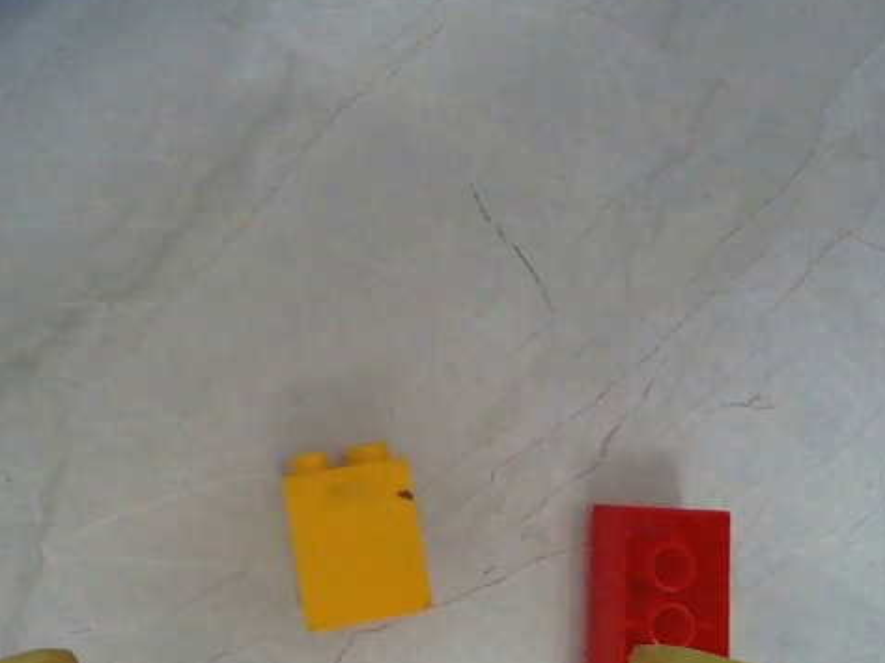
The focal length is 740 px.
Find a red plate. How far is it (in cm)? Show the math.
Location: (660, 604)
Opposite edges: (586, 625), (728, 629)
Apparent span = √((728 - 586)² + (629 - 625)²) = 142 px
Actual span ≈ 3.7 cm
Depth = focal length · actual span / apparent span = 740 · 3.7 / 142 = 19.3 cm
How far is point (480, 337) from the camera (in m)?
0.220
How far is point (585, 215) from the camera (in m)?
0.227
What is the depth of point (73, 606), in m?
0.201
